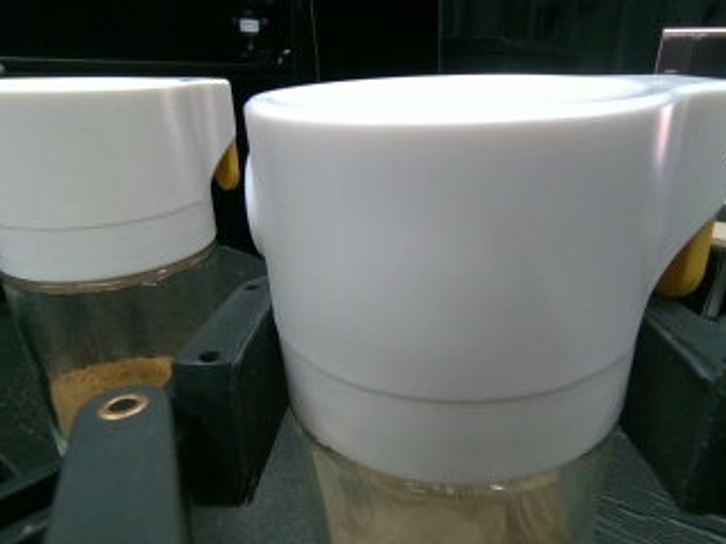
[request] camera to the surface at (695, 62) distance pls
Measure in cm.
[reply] 210.0
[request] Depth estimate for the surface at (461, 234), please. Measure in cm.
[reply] 5.0
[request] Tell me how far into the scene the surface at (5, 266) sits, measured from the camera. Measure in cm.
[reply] 12.3
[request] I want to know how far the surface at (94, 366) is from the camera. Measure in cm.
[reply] 13.1
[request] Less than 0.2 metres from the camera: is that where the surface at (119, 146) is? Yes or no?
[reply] Yes
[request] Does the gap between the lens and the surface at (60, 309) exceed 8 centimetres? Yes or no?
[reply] Yes
